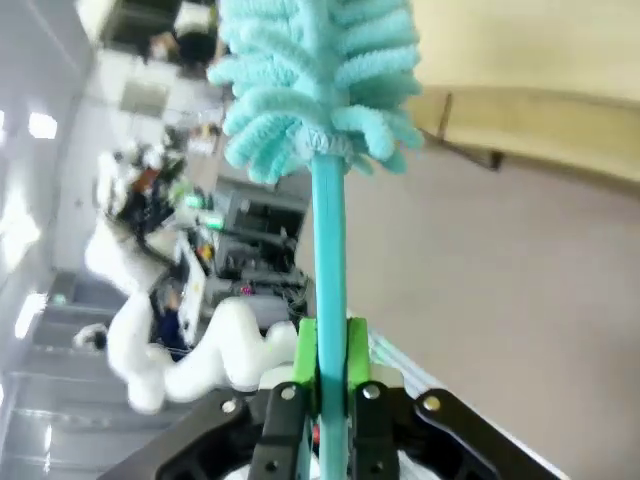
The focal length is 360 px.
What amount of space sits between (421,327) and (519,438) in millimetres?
292

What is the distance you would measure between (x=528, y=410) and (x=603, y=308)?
0.198 meters

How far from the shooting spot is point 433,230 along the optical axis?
69.0cm

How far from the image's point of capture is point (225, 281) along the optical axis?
8.694ft

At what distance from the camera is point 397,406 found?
0.099 metres

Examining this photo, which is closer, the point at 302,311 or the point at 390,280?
the point at 390,280

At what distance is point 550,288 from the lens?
0.472 metres

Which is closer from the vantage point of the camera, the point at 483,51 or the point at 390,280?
the point at 483,51

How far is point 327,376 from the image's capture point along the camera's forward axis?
0.383 feet

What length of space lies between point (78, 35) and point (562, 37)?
574.3 centimetres

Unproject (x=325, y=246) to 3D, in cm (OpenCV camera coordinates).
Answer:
(0.2, 0.0, 11.7)

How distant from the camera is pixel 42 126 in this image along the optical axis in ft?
11.217

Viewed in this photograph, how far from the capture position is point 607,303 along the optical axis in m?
0.387

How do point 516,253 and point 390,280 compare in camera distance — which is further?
point 390,280

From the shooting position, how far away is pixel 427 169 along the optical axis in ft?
2.361

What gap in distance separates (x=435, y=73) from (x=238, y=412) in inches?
11.60

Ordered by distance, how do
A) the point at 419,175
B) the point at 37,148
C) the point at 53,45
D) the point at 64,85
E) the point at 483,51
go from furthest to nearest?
the point at 64,85
the point at 37,148
the point at 53,45
the point at 419,175
the point at 483,51

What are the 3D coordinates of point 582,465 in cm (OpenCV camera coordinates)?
(38.8, 32.3, 35.6)

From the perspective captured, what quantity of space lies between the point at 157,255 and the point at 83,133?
583.3 cm

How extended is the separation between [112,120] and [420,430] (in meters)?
6.523

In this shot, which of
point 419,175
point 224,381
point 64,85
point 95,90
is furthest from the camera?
point 95,90

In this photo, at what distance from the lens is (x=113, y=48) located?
457.6cm

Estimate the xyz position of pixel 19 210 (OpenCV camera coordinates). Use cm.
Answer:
(-350.7, -42.2, 315.9)
